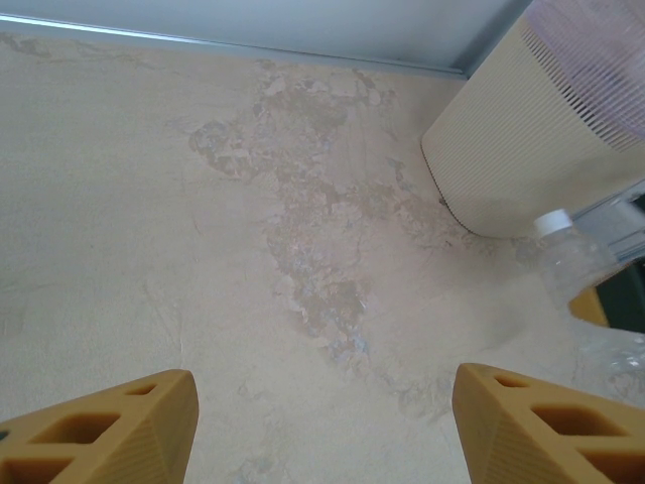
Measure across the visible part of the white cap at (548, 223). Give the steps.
Real size ≈ 3.3 cm
Endpoints: (537, 228), (569, 216)
Size in the image = sqrt((569 - 537)^2 + (228 - 216)^2) = 34 px
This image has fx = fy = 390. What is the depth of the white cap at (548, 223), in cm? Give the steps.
Depth = focal length * real size / size in the image = 390 * 3.3 / 34 = 37.9 cm
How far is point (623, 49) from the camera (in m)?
0.36
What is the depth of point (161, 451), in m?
0.08
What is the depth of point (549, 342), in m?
0.52
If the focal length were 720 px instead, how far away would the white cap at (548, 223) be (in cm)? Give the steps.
Depth = focal length * real size / size in the image = 720 * 3.3 / 34 = 69.9 cm
